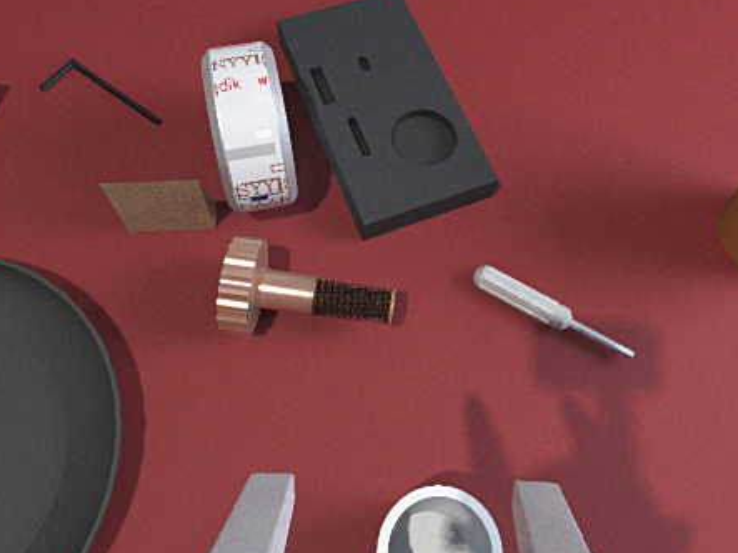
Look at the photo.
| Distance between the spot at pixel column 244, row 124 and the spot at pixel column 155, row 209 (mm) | 75 mm |
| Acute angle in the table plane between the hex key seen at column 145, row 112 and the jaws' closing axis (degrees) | 34 degrees |
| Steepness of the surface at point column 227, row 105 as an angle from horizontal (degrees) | 17 degrees |
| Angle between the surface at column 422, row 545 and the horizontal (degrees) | 0 degrees |
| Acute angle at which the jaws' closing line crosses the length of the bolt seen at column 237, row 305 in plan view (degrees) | 5 degrees |
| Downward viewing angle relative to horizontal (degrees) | 69 degrees |
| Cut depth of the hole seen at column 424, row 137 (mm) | 8 mm |
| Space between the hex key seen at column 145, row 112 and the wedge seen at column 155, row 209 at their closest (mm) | 51 mm |
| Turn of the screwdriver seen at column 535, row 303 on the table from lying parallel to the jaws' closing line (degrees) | 27 degrees |
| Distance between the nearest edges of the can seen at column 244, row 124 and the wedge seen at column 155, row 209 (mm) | 9 mm |
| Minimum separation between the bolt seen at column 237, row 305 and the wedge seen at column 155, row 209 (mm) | 24 mm |
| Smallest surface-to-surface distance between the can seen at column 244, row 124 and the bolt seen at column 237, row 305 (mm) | 13 mm |
